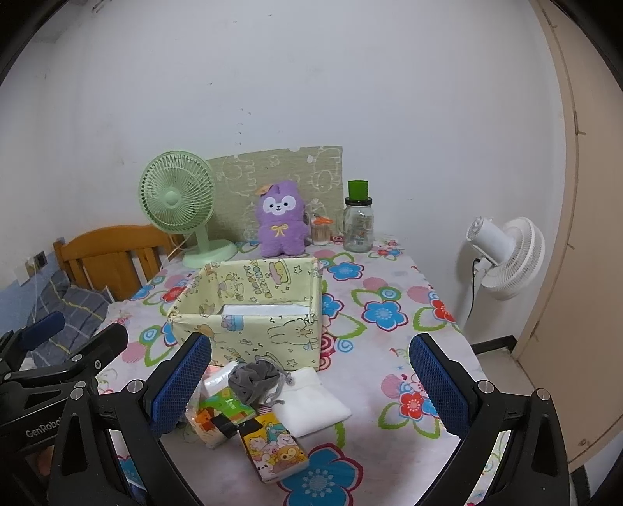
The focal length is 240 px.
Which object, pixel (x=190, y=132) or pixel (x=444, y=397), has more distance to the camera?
pixel (x=190, y=132)
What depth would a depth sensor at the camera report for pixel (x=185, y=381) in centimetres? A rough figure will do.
8cm
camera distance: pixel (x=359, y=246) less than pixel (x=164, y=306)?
no
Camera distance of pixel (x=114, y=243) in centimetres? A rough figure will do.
75cm
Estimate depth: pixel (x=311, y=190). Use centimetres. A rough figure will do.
70cm
